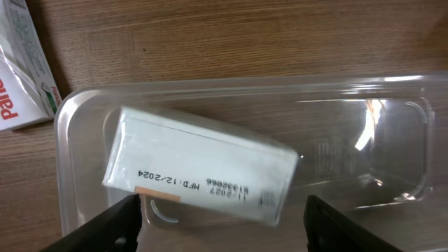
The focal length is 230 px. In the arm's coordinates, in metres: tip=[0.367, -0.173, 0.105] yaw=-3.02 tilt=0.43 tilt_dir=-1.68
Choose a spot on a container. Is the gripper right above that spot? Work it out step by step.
Container: pixel (353, 121)
Where the gripper would land: (216, 184)
Offset right in the image: about 0.142 m
Offset up in the image: about 0.036 m
Image right, in the arm's axes = (cos(yaw), sin(yaw)) = (cos(-3.02), sin(-3.02)) = (-0.993, -0.121)
Image up, in the arm's axes = (-sin(yaw), cos(yaw)) = (0.121, -0.993)
Move = offset right * image right + offset up * image up = 0.142 * (-0.993, -0.121) + 0.036 * (0.121, -0.993) = (-0.137, -0.053) m
New position = tip + move = (0.367, -0.173) + (-0.137, -0.053) = (0.230, -0.226) m
Distance to move = sqrt((-0.137)^2 + (-0.053)^2) = 0.147 m
Lined up (within 0.02 m)? 0.147 >= 0.02, so no
